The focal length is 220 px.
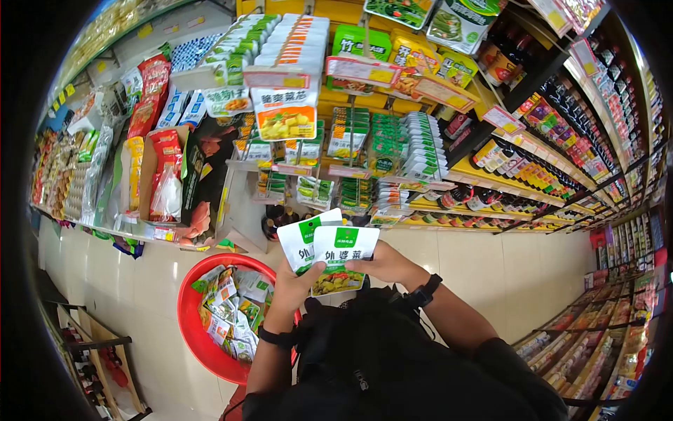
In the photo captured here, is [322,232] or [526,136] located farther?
[526,136]

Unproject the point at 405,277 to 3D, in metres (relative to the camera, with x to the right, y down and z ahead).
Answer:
(0.094, 0.119, 0.377)

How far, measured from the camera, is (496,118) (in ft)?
0.95

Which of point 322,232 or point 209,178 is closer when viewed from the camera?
point 322,232

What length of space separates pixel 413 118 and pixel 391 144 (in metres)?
0.16

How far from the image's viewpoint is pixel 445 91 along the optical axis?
10.09 inches

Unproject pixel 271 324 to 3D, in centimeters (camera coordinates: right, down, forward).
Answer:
(-14.7, 20.1, 33.0)

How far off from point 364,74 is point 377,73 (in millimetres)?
17

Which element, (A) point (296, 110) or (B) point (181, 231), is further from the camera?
(B) point (181, 231)

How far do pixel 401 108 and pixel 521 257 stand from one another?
2187 mm

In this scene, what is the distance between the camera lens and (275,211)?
1.24 meters

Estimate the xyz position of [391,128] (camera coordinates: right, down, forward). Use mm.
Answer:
(115, -256, 617)

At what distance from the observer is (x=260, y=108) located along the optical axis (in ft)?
1.06

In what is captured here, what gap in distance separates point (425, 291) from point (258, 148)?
0.54 meters

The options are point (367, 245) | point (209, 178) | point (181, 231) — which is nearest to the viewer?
point (367, 245)

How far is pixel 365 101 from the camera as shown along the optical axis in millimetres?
678

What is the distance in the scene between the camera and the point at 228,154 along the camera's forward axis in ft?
1.89

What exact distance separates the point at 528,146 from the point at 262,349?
0.88 m

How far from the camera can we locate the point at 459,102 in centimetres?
27.4

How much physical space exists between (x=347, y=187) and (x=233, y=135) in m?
0.46

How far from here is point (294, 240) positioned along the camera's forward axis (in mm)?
349

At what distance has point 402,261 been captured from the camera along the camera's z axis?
1.281ft

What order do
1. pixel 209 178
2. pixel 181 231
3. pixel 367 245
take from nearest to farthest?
pixel 367 245 → pixel 181 231 → pixel 209 178
